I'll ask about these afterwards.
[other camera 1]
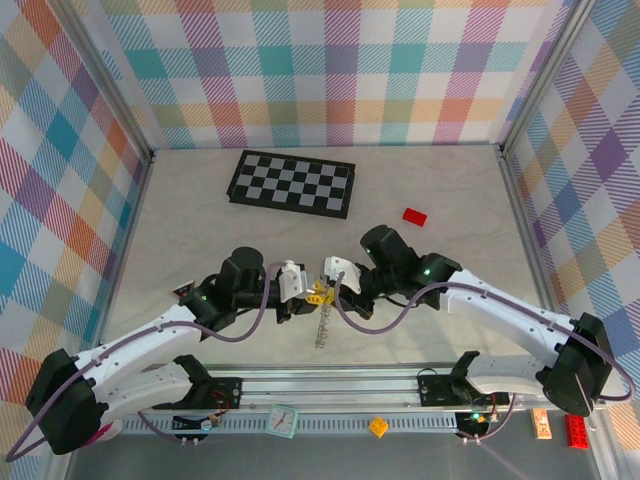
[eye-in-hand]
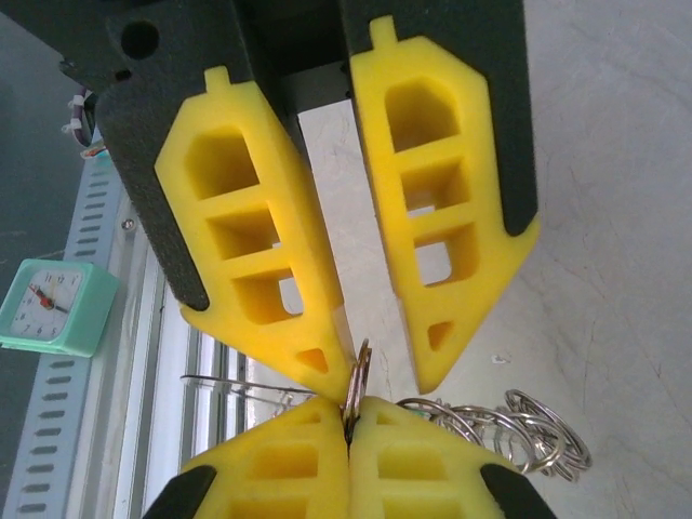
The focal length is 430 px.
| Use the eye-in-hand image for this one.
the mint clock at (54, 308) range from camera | 28.4 cm |
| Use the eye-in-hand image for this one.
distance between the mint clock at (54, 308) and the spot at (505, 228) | 30.9 cm |
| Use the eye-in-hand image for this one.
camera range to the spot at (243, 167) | 7.8 cm |
